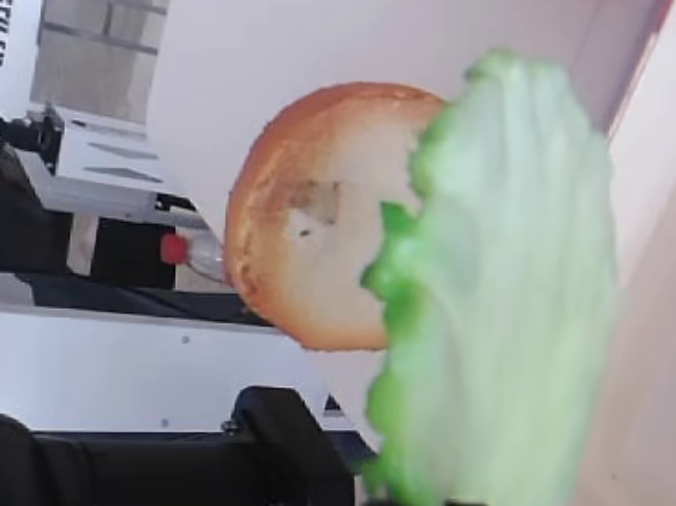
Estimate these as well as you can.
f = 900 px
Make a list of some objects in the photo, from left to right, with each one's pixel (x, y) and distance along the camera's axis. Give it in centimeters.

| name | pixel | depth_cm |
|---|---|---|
| red round object | [174, 248] | 104.0 |
| round bread bun | [303, 209] | 28.3 |

